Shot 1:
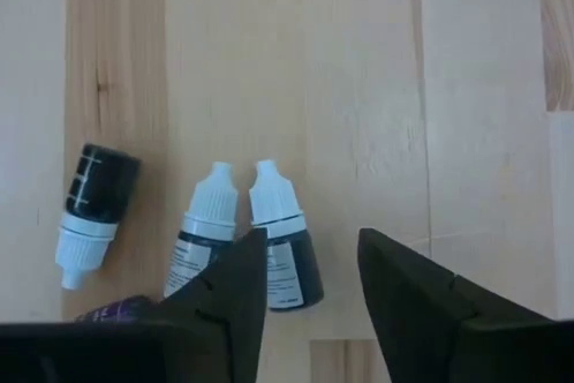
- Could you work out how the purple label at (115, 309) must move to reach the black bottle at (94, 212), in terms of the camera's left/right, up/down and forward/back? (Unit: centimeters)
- Left by 0.3 cm; up by 3.4 cm; back by 0.8 cm
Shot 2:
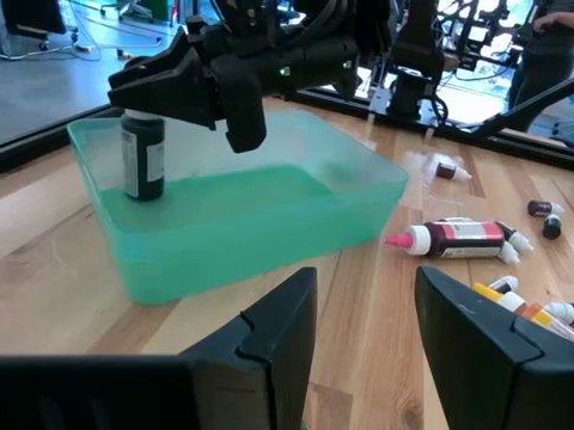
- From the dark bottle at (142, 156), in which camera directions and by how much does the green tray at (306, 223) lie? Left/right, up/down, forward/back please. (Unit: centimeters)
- Right by 14.8 cm; down by 5.9 cm; back by 3.1 cm
